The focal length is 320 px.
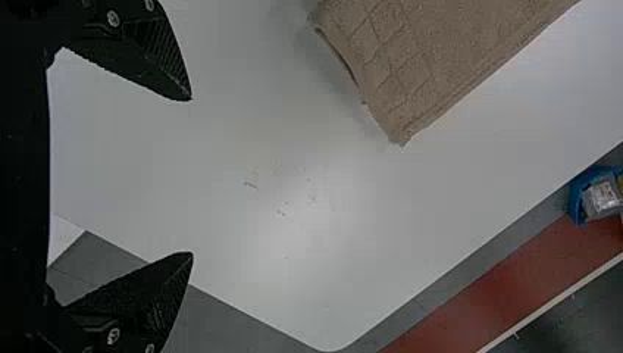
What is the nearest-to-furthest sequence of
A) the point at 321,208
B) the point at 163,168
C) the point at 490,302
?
the point at 163,168, the point at 321,208, the point at 490,302

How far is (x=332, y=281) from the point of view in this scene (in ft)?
1.38

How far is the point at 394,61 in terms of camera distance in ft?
0.93

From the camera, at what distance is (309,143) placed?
0.32 m

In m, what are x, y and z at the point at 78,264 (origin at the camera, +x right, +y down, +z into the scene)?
(-1.010, 0.378, 1.343)

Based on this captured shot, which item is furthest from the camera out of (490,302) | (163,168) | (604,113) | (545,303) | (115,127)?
(545,303)

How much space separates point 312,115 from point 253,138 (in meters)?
0.06

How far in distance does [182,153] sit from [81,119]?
0.262 feet

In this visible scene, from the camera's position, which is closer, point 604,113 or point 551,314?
point 604,113

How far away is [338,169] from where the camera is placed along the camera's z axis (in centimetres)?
33.8

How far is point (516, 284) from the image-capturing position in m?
2.15

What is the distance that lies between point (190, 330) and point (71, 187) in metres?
1.54

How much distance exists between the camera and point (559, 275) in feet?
7.37

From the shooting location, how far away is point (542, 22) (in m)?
0.31

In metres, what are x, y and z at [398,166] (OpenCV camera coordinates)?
(0.092, -0.009, 0.356)

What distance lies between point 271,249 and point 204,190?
0.11 m

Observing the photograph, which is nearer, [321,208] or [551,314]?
[321,208]

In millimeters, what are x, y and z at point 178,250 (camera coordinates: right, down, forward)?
(-145, 80, 335)

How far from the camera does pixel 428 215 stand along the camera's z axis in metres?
0.41

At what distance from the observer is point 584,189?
171.9 centimetres

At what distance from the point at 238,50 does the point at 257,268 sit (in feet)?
0.79

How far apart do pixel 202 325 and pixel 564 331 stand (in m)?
3.03

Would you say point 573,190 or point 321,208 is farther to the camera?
point 573,190
